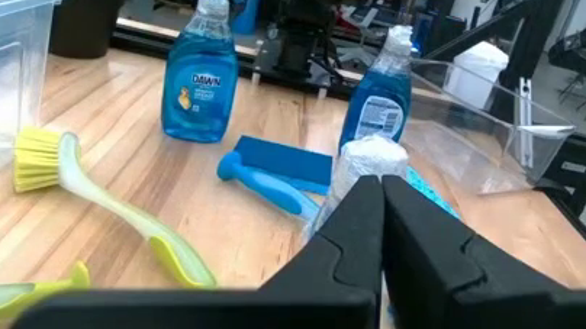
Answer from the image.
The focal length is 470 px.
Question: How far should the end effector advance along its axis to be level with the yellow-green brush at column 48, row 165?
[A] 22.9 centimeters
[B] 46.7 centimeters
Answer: [A] 22.9 centimeters

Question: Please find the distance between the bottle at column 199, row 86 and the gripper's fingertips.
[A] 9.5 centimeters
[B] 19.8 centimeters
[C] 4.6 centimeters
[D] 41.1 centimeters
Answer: [D] 41.1 centimeters

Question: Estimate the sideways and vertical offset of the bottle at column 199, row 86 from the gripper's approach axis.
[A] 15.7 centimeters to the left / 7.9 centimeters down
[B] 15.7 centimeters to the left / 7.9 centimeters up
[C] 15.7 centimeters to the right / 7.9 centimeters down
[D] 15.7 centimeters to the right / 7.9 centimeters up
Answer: [A] 15.7 centimeters to the left / 7.9 centimeters down

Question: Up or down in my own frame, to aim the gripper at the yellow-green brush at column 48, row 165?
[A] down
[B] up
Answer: [A] down

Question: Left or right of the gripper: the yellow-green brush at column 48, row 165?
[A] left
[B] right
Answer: [A] left

